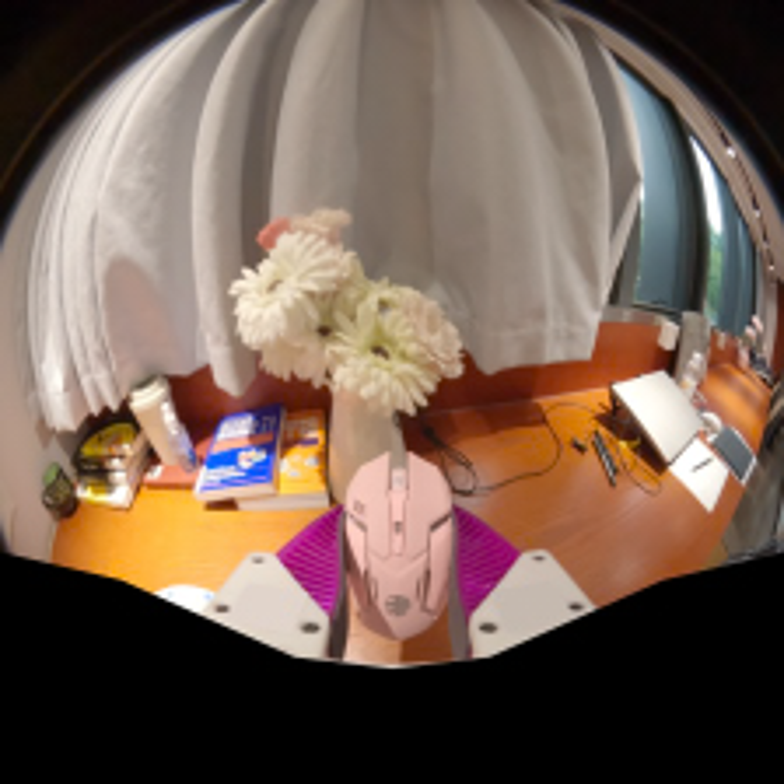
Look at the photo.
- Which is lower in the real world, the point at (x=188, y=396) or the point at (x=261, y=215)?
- The point at (x=188, y=396).
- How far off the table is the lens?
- 376 millimetres.
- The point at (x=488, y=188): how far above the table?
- 436 millimetres.
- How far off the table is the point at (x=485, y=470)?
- 0 millimetres.
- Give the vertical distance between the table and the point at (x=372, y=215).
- 393 millimetres.
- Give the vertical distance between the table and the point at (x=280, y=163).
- 477 millimetres.
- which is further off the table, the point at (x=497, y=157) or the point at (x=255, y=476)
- The point at (x=497, y=157).
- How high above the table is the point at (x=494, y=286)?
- 298 millimetres.
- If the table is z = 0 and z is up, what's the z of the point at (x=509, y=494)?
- 0 millimetres.
